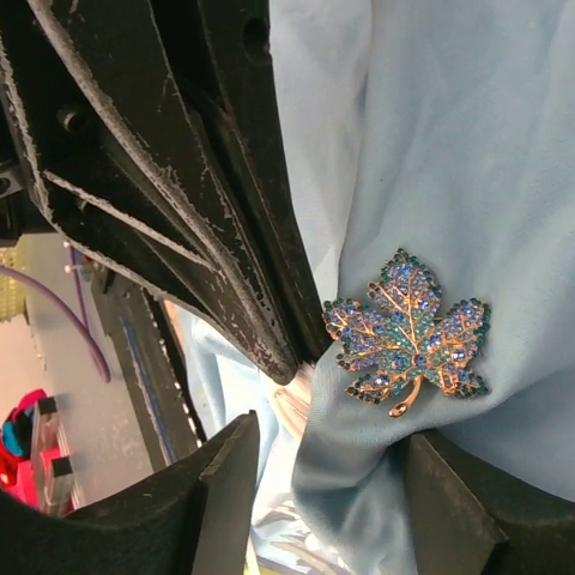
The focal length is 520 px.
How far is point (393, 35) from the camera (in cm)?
12.9
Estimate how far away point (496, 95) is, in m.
0.126
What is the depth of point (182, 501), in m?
0.078
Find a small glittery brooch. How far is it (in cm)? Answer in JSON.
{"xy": [421, 346], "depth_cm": 12.4}
